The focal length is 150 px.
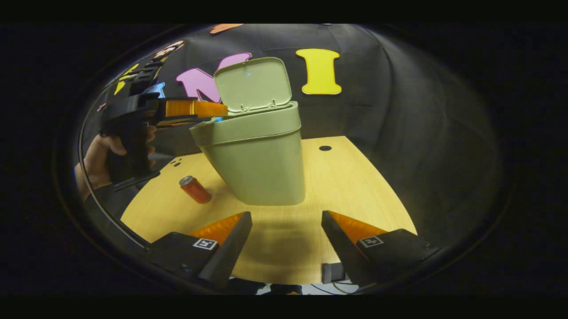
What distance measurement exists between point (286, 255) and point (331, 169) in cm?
35.2

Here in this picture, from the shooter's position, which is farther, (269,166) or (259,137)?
(269,166)

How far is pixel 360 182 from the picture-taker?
0.39 meters

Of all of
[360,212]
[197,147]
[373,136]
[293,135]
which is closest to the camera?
[293,135]

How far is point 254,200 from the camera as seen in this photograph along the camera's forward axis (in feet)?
1.19

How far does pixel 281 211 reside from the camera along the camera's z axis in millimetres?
350

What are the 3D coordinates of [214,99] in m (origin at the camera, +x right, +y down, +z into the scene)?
(-0.310, -0.329, 0.520)

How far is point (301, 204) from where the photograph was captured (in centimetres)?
36.0

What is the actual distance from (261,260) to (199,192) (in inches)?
11.99

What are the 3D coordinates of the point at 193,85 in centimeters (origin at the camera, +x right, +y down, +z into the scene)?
(-40.4, -39.9, 43.8)

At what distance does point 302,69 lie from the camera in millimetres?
438

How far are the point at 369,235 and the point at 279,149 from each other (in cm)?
19.6

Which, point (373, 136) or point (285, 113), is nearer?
point (285, 113)

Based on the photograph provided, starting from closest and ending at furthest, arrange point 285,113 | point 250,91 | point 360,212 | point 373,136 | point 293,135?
point 285,113 → point 293,135 → point 360,212 → point 250,91 → point 373,136

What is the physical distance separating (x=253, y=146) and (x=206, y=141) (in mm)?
92

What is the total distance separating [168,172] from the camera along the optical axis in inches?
27.85

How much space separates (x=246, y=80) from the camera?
319mm

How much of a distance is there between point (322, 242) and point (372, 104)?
707mm

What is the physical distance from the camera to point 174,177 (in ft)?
2.06

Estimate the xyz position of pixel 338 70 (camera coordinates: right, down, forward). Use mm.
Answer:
(230, -440, 426)

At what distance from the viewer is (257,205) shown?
1.252 feet

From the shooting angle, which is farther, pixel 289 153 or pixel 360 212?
pixel 360 212

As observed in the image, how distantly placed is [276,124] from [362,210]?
30.7cm
